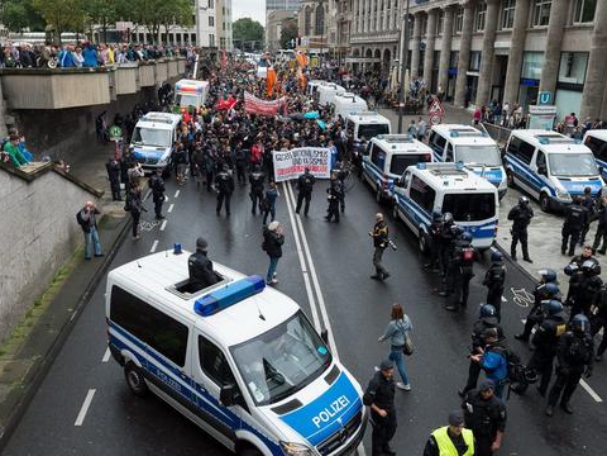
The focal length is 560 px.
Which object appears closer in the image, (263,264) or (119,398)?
(119,398)

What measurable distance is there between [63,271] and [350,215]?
30.5 ft

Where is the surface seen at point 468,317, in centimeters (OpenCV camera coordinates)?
(339, 183, 1180)

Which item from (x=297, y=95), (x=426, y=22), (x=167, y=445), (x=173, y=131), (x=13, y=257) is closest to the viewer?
(x=167, y=445)

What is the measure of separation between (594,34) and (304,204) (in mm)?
18505

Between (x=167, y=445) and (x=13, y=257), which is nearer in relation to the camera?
(x=167, y=445)

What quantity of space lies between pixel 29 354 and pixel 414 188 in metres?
10.6

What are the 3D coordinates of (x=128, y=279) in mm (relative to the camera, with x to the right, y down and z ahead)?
(-2583, 755, 8215)

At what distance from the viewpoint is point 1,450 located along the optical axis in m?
7.43

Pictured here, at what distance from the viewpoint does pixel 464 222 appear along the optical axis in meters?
14.2

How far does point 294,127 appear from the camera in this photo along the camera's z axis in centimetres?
2777

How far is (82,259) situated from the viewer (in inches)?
552

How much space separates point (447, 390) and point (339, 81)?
57.3m

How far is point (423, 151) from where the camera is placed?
19.3 metres

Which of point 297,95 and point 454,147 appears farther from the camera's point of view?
point 297,95

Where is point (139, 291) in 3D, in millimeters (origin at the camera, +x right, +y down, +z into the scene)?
(-2338, 911, 7961)

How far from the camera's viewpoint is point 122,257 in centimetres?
1444

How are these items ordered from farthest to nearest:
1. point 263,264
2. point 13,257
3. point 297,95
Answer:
point 297,95, point 263,264, point 13,257

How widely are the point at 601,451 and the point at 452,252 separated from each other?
532cm

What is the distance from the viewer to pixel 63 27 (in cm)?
4212

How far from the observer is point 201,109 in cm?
3368

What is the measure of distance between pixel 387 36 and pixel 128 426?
6936 centimetres

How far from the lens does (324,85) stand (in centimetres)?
4203
